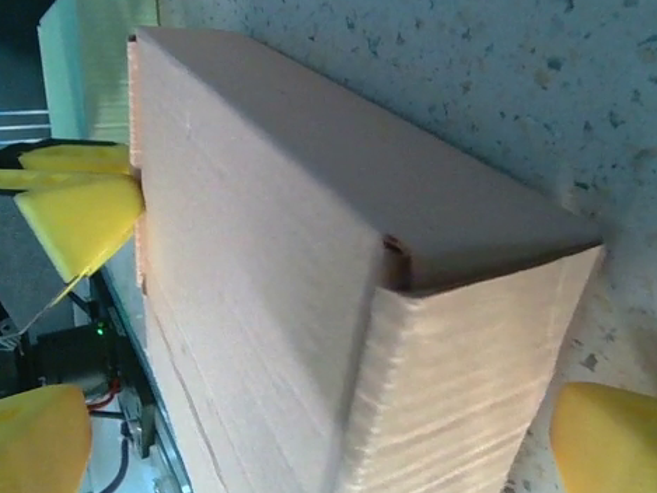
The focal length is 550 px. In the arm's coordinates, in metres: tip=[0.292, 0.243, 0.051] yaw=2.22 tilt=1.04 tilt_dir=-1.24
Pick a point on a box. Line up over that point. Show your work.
Box: pixel (360, 301)
Spot straight below the gripper: (319, 412)
Offset right in the image ≈ 0.014 m
Offset up in the image ≈ 0.025 m
Image right, in the arm's axes = (cos(yaw), sin(yaw)) = (cos(2.22), sin(2.22)) = (-0.605, 0.797)
Image up, in the arm's axes = (-sin(yaw), cos(yaw)) = (-0.797, -0.605)
Move = offset right · image right + offset up · image up = 0.014 · (-0.605, 0.797) + 0.025 · (-0.797, -0.605) = (-0.028, -0.004) m
New position = tip + move = (0.292, 0.243) + (-0.028, -0.004) = (0.264, 0.239) m
Length of the move = √((-0.028)² + (-0.004)²) = 0.028 m
Lined up already (within 0.02 m)? 0.028 ≥ 0.02, so no
